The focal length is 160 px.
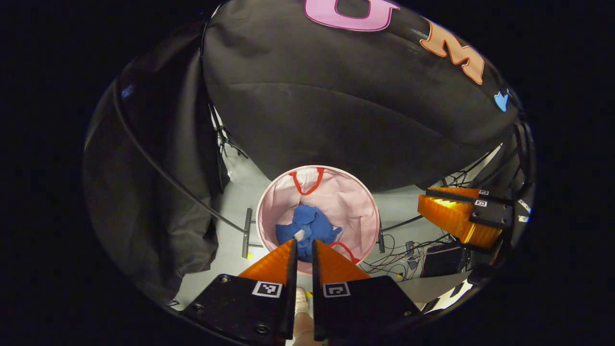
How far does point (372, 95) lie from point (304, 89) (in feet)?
0.651

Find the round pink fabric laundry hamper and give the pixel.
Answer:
[355, 202]

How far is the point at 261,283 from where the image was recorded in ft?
0.213

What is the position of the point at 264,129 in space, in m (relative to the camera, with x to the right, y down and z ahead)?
(-0.151, -0.185, 0.500)

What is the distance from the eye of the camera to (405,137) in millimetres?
453

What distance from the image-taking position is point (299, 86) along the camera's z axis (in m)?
0.369

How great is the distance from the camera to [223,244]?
703 mm

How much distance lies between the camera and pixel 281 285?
0.066m

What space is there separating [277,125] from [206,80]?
32.1 cm

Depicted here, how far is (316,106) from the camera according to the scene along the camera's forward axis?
418 millimetres

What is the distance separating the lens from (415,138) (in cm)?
44.4

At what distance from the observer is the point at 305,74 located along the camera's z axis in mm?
338

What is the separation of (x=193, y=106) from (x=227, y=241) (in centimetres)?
77.9

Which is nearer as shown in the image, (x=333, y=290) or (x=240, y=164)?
(x=333, y=290)

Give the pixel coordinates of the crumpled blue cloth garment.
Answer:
(307, 230)

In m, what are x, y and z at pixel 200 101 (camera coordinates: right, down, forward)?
(-0.353, -0.277, 0.359)

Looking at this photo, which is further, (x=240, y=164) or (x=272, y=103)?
(x=240, y=164)

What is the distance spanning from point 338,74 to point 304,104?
0.474 ft

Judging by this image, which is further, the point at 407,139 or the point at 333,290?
the point at 407,139
